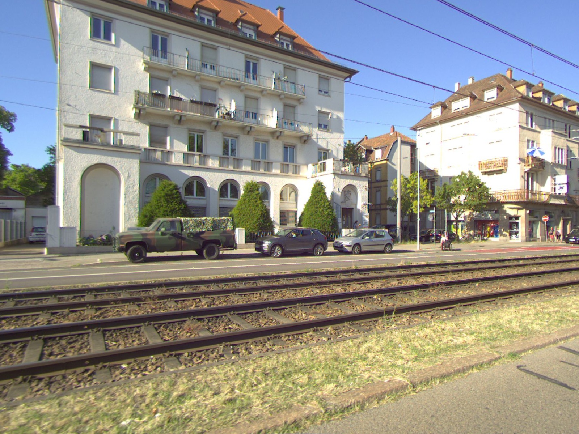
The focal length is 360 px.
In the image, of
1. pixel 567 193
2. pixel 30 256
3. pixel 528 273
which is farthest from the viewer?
pixel 567 193

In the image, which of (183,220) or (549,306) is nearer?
(549,306)

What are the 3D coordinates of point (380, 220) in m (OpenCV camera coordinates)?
(14.85, 0.60, 57.88)

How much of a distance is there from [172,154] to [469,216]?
36122 millimetres

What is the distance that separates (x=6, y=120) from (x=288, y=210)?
1843 inches

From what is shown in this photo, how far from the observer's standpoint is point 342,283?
9.00m

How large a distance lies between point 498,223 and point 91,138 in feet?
137

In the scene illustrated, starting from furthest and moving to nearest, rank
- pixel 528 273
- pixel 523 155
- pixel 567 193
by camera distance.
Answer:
pixel 567 193 → pixel 523 155 → pixel 528 273

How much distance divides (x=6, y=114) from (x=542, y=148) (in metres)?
72.7

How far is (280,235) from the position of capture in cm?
1916

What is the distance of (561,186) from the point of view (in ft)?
132

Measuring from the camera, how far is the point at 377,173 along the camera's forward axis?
193 ft

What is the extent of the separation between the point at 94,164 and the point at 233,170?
34.4ft

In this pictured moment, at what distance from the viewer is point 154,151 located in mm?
26176

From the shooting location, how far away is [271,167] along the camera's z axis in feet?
101

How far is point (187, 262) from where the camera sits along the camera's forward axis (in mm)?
14773

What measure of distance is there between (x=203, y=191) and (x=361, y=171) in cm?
1329

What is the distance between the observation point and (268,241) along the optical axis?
18.8 m

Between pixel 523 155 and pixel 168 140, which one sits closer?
pixel 168 140

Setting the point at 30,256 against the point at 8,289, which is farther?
the point at 30,256

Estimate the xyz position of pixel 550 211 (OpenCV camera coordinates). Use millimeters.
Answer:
(32684, -688, 43645)

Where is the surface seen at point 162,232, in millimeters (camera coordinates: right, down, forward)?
(-5742, 668, 16343)

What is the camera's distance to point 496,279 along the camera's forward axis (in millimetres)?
9429
